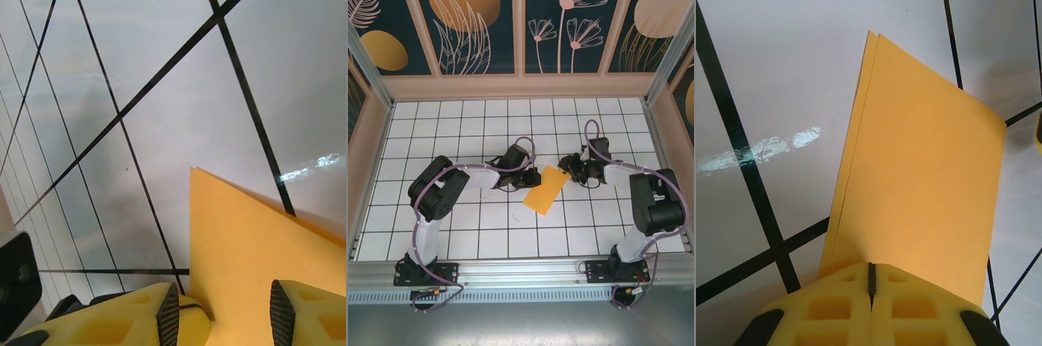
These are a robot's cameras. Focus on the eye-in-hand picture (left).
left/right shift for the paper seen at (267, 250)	right: 0.02 m
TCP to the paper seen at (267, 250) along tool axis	0.04 m
